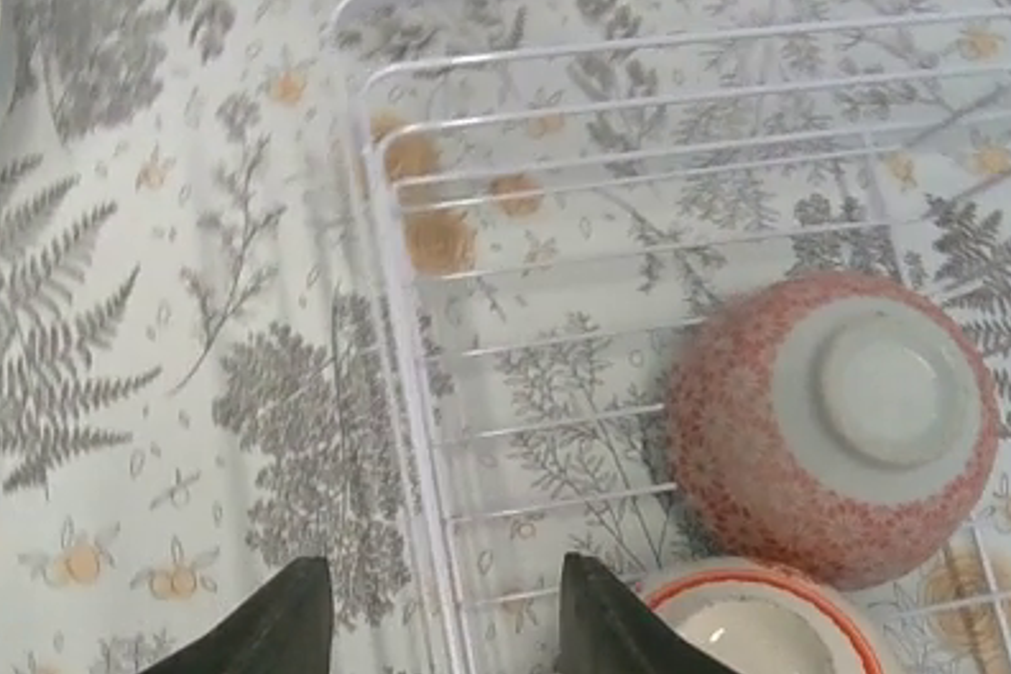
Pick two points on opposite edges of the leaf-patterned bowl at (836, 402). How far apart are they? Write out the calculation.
Physical span ~ 10.5 cm
Edges: (672, 430), (996, 430)
Span in pixels = 996 - 672 = 324 px
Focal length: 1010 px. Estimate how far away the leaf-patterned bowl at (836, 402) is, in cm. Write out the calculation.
Distance from the camera = focal length * physical span / span in pixels = 1010 * 10.5 / 324 = 32.7 cm
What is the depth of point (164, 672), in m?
0.096
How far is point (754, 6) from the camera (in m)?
0.442
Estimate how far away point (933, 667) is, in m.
0.372
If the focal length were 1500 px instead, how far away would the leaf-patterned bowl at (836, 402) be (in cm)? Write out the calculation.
Distance from the camera = focal length * physical span / span in pixels = 1500 * 10.5 / 324 = 48.6 cm
